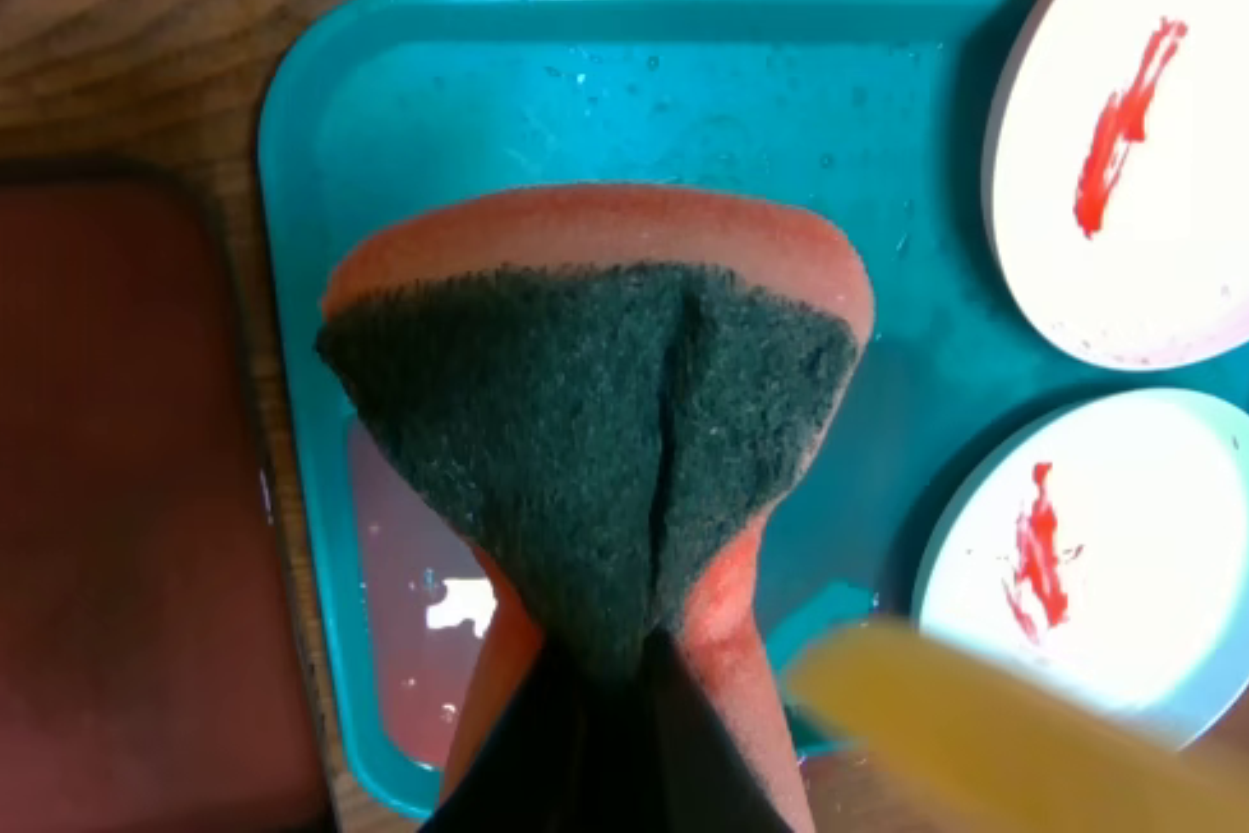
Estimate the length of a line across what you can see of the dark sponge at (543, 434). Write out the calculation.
Physical size ~ 3.7 cm
Endpoints: (452, 526), (708, 269)
Size in the image = sqrt((708 - 452)**2 + (526 - 269)**2) = 363 px
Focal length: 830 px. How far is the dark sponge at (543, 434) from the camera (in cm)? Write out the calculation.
Depth = focal length * physical size / size in the image = 830 * 3.7 / 363 = 8.5 cm
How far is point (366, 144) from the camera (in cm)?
25.2
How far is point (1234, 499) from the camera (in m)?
0.37
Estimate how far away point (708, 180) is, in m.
0.28
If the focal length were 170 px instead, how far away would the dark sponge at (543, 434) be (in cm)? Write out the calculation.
Depth = focal length * physical size / size in the image = 170 * 3.7 / 363 = 1.7 cm
